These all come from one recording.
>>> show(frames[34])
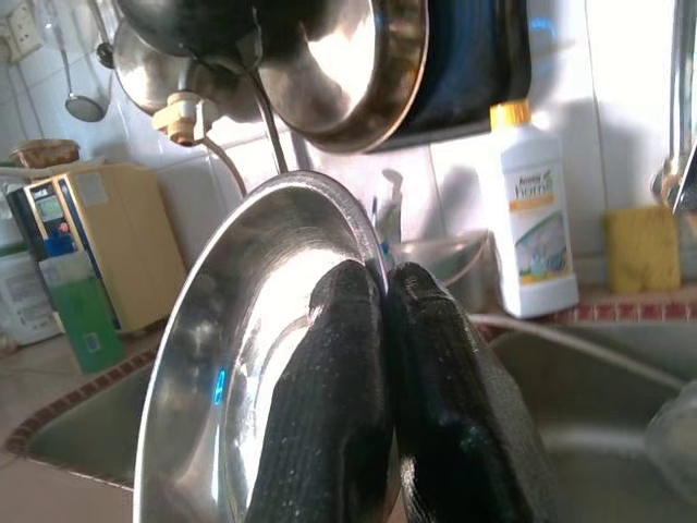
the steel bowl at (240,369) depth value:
20 cm
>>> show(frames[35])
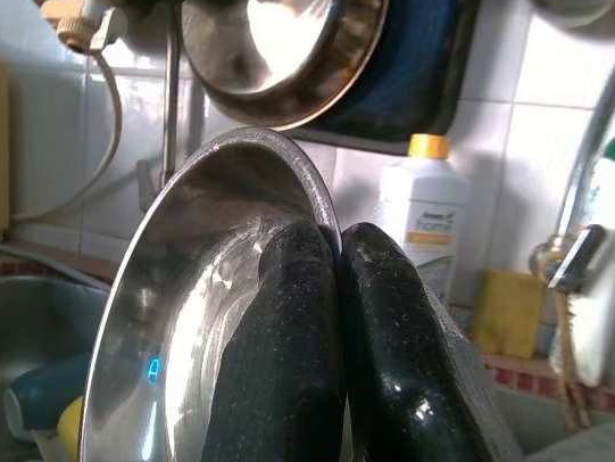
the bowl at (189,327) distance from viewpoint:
20 cm
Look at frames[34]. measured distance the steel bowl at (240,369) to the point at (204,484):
5 cm
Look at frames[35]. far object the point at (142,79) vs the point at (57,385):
the point at (142,79)
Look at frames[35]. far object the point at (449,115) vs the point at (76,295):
the point at (76,295)
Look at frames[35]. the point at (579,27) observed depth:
47 cm
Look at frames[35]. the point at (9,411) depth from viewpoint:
49 cm
